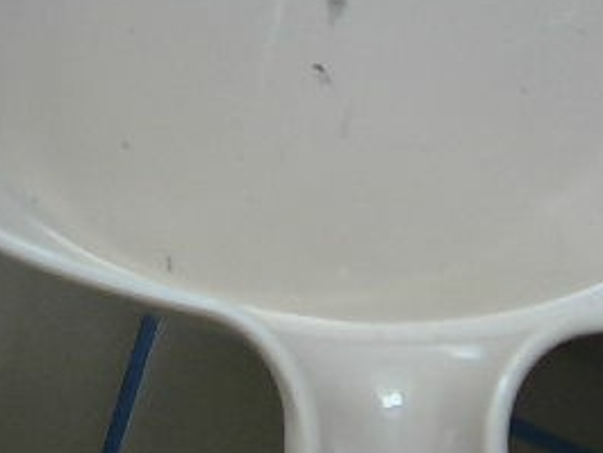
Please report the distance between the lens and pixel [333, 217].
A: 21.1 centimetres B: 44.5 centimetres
A
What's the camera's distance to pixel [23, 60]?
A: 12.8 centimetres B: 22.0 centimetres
B
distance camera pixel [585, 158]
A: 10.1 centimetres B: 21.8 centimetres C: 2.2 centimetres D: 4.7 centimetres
B
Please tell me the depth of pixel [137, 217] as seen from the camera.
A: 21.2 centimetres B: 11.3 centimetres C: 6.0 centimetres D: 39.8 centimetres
A
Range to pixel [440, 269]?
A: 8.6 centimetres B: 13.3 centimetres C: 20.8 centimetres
C
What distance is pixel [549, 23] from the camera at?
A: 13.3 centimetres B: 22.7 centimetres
B
